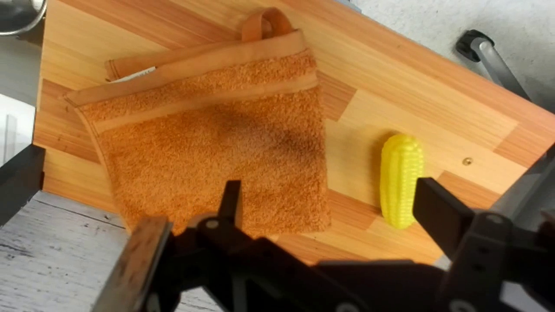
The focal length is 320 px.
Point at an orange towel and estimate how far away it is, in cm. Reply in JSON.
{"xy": [208, 152], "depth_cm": 25.0}
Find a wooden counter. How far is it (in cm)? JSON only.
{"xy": [403, 102], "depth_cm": 25.6}
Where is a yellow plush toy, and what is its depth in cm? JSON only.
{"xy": [400, 180], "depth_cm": 26.4}
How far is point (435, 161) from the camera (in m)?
0.286
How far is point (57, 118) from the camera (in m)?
0.260
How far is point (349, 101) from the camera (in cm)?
25.5
